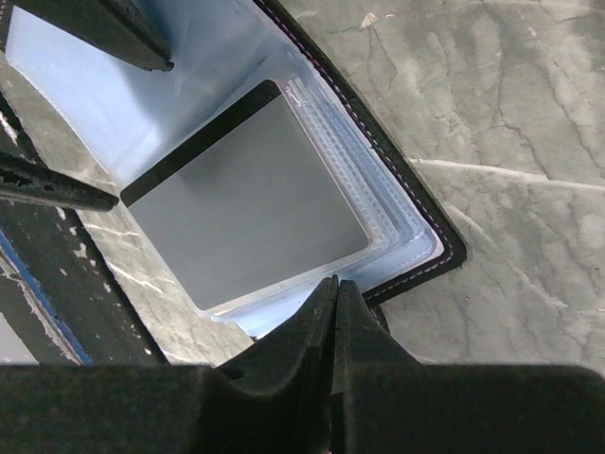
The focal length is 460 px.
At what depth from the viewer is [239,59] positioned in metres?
0.131

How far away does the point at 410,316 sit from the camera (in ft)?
0.514

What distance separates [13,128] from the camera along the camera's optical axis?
21.2cm

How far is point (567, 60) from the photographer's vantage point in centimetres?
9.9

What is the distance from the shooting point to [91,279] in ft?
0.796

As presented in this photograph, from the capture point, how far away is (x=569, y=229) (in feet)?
0.381

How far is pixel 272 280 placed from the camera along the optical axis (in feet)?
0.531

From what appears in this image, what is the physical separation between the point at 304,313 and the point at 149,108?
3.53 inches

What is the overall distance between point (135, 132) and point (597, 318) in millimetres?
158

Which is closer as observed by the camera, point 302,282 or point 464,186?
point 464,186

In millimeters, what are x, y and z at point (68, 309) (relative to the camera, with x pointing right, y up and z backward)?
(-128, -45, -268)

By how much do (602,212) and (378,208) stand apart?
5.9cm

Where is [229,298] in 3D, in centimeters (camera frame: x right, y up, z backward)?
(-2.7, -2.7, -17.6)

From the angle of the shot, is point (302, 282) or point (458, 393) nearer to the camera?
point (458, 393)

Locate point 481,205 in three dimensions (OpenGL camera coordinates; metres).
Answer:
(0.051, 0.006, -0.125)

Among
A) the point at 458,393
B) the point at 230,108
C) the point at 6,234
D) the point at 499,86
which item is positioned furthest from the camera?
the point at 6,234

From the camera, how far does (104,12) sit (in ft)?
0.392

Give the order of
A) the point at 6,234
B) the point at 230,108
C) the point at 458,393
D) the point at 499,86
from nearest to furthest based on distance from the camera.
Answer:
1. the point at 458,393
2. the point at 499,86
3. the point at 230,108
4. the point at 6,234

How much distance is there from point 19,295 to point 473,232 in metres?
0.259

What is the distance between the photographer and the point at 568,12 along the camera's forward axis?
0.095m

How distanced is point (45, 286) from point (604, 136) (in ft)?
0.899

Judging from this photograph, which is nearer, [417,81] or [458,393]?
[458,393]
